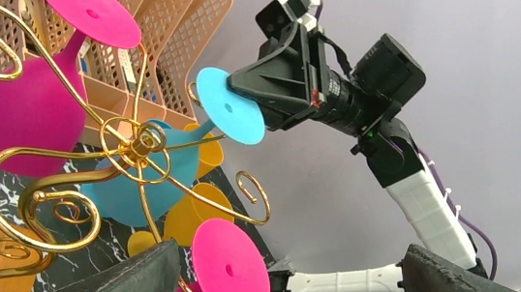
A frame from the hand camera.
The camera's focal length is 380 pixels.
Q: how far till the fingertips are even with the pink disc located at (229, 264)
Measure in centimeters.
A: 5.2 centimeters.
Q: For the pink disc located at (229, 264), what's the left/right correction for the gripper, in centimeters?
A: 4.3 centimeters to the left.
